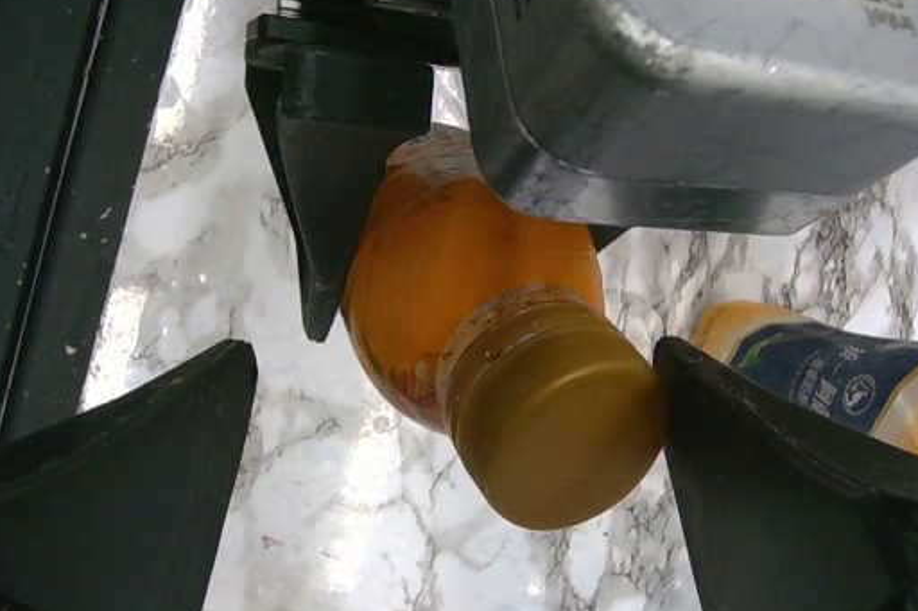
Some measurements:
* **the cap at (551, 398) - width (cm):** 3.7
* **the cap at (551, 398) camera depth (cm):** 11.9
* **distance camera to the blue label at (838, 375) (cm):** 30.1
